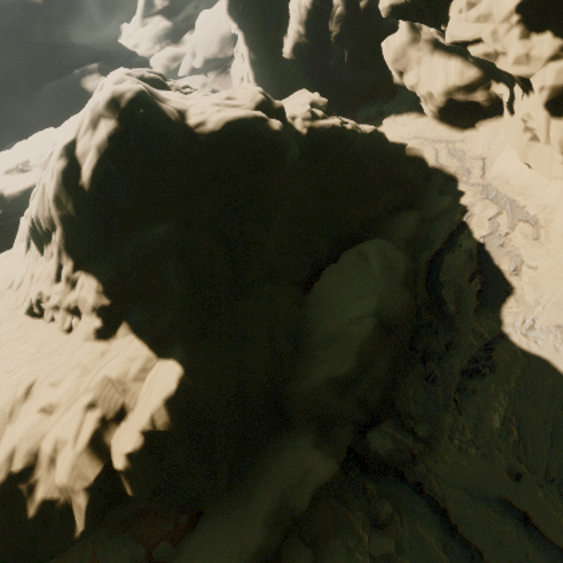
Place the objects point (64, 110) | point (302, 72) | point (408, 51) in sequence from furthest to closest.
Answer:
1. point (64, 110)
2. point (302, 72)
3. point (408, 51)

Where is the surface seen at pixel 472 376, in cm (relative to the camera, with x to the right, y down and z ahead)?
(517, 255, 1232)

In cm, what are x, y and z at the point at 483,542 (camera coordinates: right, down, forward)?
(408, 529, 944)

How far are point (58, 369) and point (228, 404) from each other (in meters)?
4.87

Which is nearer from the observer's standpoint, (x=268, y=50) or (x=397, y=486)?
(x=397, y=486)

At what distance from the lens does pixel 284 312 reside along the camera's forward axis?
1403 centimetres

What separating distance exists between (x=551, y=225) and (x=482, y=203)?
3.82m

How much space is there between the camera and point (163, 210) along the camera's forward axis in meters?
11.5

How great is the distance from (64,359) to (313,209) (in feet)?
35.4

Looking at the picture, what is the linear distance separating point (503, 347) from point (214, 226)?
29.2ft

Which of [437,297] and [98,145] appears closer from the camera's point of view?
[98,145]

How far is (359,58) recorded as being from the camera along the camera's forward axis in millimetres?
30224

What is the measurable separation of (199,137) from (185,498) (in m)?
9.15

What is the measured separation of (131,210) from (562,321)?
12.0 m

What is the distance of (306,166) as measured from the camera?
15.9 meters

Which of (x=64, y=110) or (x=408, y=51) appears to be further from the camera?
(x=64, y=110)

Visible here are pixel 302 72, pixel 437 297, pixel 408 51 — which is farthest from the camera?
pixel 302 72

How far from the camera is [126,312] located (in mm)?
11685

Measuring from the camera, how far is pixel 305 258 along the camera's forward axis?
17.7 meters

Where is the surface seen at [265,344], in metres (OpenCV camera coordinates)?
(-0.52, 1.81, 12.72)

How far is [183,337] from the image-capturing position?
11105mm

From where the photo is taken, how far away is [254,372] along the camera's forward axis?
12.0m

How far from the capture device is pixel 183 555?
11320mm
